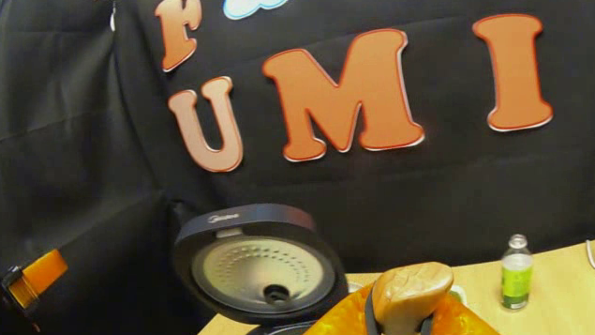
Depth of the wooden spoon @ <410, 290> from the viewer, in inches? No need to be exact.
=> 4 inches
Depth-wise, how much farther is the spot at <429, 197> than the open lid @ <260, 266>, in inches? No need to be exact.
=> 12 inches
If I'm looking through this camera, how far away is the small green-labelled bottle @ <514, 273>, in inches? No need to be exact.
=> 16 inches
For this photo, is the spot at <260, 74> or the spot at <298, 217> closer to the camera?
=> the spot at <298, 217>
Tell me which of the spot at <322, 105> and the spot at <140, 173> sits nearer to the lens.
=> the spot at <322, 105>
Estimate how far from the lens the spot at <310, 177> is. Use inches. No need to be exact.
=> 32 inches
Any idea how far the wooden spoon @ <410, 290> is from the open lid @ <260, 266>, in inches? No need to be exact.
=> 13 inches
At what distance from the camera does the spot at <302, 26> appear, in inches? No need to be exact.
=> 27 inches
